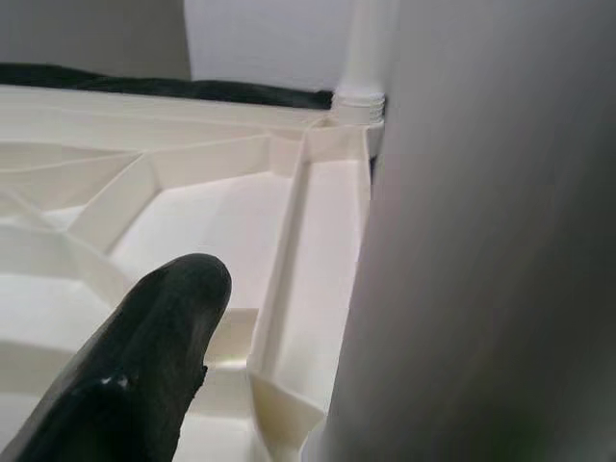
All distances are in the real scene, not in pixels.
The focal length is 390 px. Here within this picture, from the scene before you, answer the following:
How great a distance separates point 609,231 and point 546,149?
0.58 inches

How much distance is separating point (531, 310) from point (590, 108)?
3.6cm

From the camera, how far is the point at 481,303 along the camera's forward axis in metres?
0.073

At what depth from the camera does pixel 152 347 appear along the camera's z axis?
0.205ft

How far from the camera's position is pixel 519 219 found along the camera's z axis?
60 mm

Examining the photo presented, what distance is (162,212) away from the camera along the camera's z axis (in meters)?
0.271

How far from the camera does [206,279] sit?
0.273 feet

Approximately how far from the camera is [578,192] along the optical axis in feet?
0.194

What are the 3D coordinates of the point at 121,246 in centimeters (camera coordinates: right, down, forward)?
(-11.5, 1.4, 23.5)

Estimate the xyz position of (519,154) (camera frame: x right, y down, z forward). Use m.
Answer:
(0.037, -0.012, 0.068)

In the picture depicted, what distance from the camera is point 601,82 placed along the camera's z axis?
7.2cm

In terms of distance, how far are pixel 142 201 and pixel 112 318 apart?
0.228 m

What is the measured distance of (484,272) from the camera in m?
0.072

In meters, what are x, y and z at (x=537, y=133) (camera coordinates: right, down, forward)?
(0.044, -0.018, 0.074)

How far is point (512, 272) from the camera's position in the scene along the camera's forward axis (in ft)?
0.218
